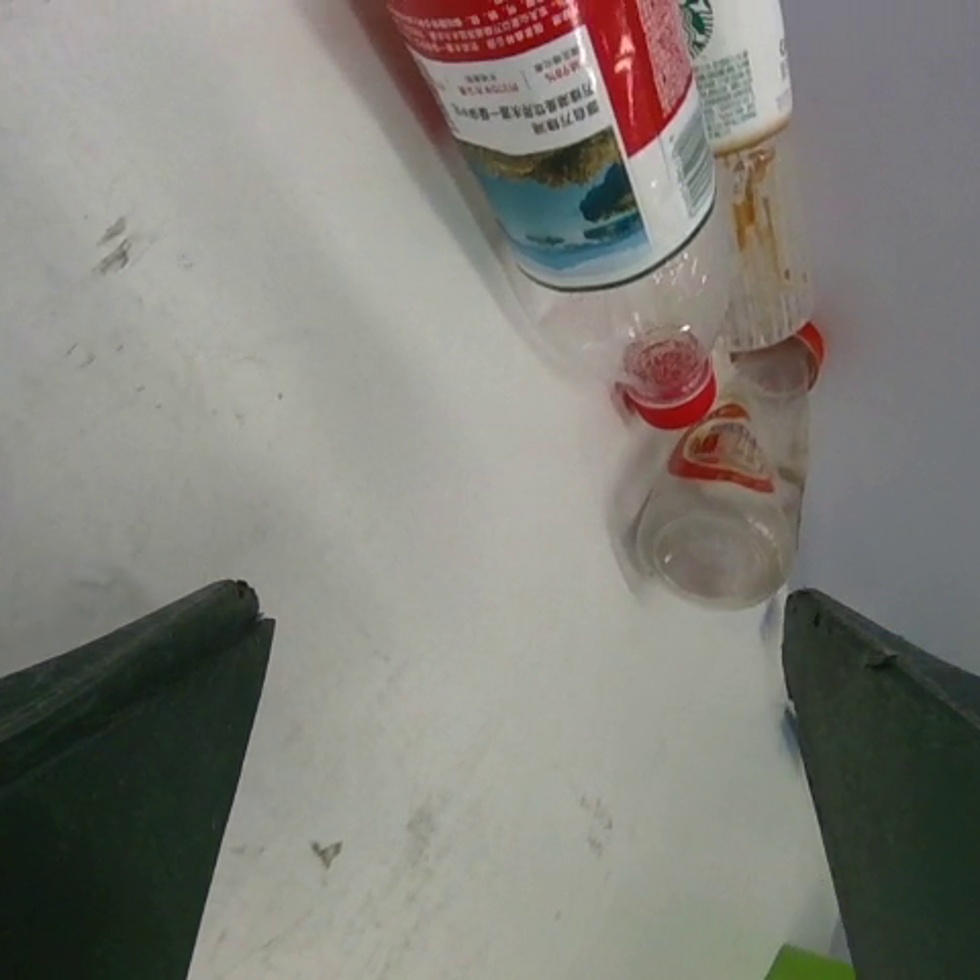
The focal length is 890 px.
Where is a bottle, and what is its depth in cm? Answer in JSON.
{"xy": [562, 80], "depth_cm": 19.0}
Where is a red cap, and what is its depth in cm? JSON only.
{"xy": [676, 417], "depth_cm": 32.5}
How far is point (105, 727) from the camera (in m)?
0.096
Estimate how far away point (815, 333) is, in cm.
40.1
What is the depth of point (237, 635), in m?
0.134
